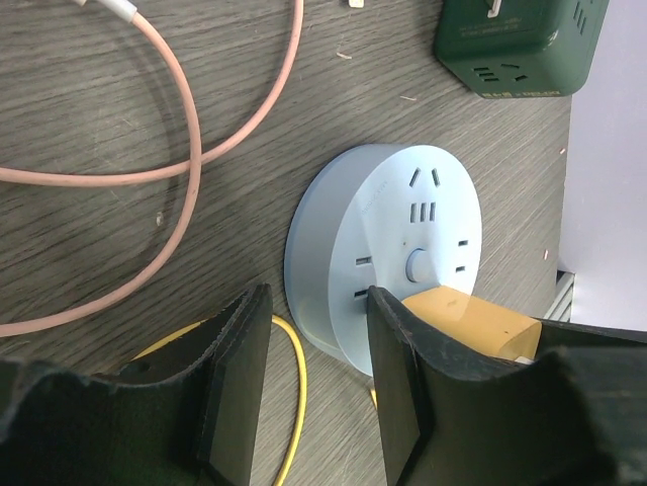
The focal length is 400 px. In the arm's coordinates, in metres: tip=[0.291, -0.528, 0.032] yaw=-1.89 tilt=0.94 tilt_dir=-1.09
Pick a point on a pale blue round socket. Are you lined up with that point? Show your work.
Pale blue round socket: at (389, 243)
Going straight down, the gripper lands at: (315, 293)
Offset right in the image ≈ 0.027 m
Offset up in the image ≈ 0.017 m
Image right, in the arm's axes = (cos(yaw), sin(yaw)) = (cos(-1.89), sin(-1.89)) = (-0.314, -0.949)
Image up, in the arm's axes = (-sin(yaw), cos(yaw)) = (0.949, -0.314)
Move = offset right · image right + offset up · image up = 0.027 · (-0.314, -0.949) + 0.017 · (0.949, -0.314) = (0.008, -0.031) m
Goal = tip + move = (0.291, -0.528) + (0.008, -0.031) = (0.299, -0.559) m
Distance to move = √(0.008² + (-0.031)²) = 0.032 m
Lined up (within 0.02 m)? 0.032 ≥ 0.02, so no
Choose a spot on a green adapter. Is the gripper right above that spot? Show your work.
Green adapter: at (521, 46)
Going straight down, the gripper lands at: (315, 293)
Offset right in the image ≈ 0.091 m
Offset up in the image ≈ 0.095 m
Image right, in the arm's axes = (cos(yaw), sin(yaw)) = (cos(-1.89), sin(-1.89)) = (-0.314, -0.949)
Image up, in the arm's axes = (-sin(yaw), cos(yaw)) = (0.949, -0.314)
Move = offset right · image right + offset up · image up = 0.091 · (-0.314, -0.949) + 0.095 · (0.949, -0.314) = (0.062, -0.116) m
Goal = tip + move = (0.291, -0.528) + (0.062, -0.116) = (0.353, -0.644) m
Distance to move = √(0.062² + (-0.116)²) = 0.132 m
Lined up (within 0.02 m)? 0.132 ≥ 0.02, so no
